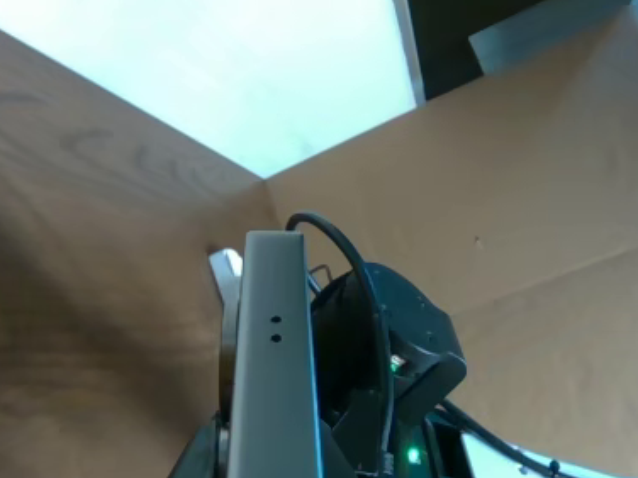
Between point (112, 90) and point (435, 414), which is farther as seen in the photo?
point (112, 90)

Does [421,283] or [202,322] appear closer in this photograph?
[202,322]

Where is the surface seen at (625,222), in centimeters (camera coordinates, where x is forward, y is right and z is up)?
(100.7, 53.7, 2.8)

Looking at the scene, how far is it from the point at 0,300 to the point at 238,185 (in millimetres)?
674

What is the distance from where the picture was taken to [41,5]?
0.502 m

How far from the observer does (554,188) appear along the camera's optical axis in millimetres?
1045

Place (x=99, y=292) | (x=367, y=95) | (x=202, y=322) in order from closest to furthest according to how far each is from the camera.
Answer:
1. (x=99, y=292)
2. (x=202, y=322)
3. (x=367, y=95)

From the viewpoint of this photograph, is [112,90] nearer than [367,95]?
Yes

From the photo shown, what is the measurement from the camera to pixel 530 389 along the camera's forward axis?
1008 millimetres

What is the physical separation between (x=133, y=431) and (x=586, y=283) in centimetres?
84.4

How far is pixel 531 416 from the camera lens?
100.0 centimetres

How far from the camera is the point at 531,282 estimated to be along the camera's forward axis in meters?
1.036

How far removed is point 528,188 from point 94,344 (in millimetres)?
855

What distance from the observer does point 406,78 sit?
3.259ft

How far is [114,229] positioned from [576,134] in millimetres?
858

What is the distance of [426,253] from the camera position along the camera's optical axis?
1093 millimetres

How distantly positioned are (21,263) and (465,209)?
2.788 feet

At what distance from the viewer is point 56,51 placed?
0.570 metres

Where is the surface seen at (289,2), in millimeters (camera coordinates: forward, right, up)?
(654, -36, 277)

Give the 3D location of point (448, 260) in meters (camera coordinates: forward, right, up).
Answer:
(1.081, 0.247, -0.042)

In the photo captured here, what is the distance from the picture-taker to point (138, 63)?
0.647m

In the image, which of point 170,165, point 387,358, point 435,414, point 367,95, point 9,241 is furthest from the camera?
point 367,95

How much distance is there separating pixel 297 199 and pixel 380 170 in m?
0.186
